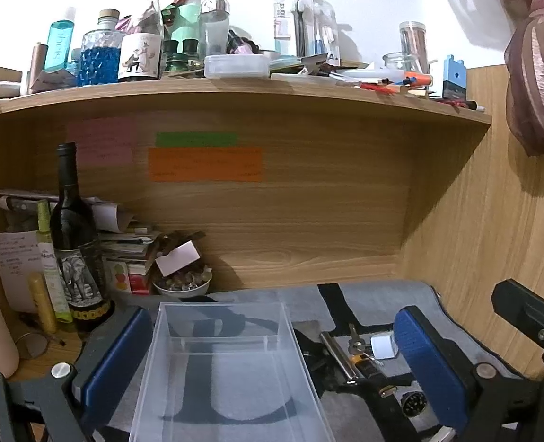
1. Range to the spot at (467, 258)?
40.8 centimetres
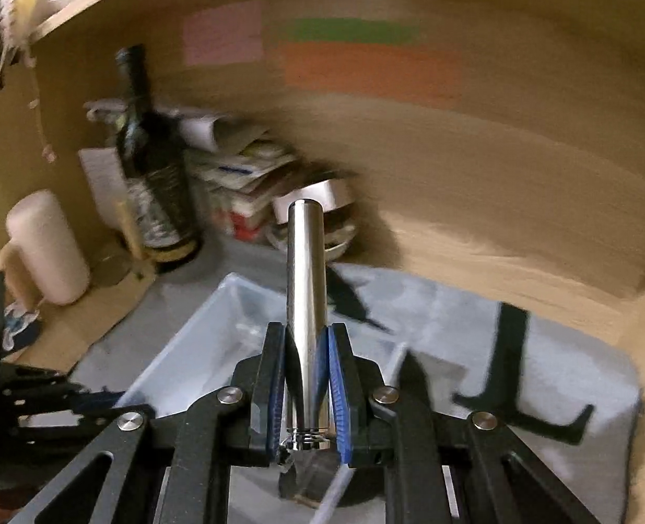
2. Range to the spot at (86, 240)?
40.3 centimetres
